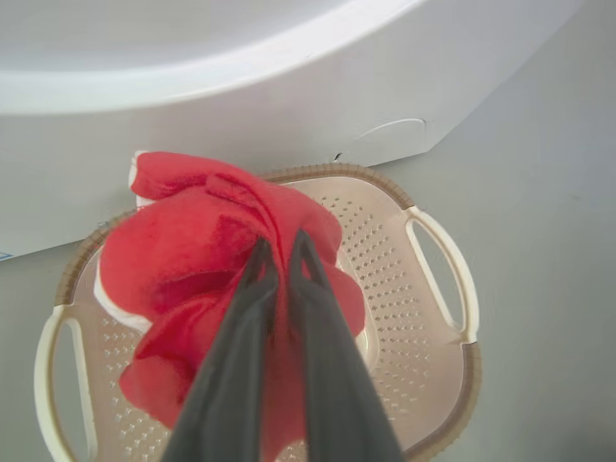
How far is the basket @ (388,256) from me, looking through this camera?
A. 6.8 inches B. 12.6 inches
B
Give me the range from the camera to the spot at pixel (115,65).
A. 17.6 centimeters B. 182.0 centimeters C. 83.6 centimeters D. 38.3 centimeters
A
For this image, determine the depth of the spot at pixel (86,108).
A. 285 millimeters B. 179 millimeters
B
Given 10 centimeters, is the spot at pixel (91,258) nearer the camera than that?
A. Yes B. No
B
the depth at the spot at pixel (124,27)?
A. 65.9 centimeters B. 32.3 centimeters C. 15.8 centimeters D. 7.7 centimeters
C
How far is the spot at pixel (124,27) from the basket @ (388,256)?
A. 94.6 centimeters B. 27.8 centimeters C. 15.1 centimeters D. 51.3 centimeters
B
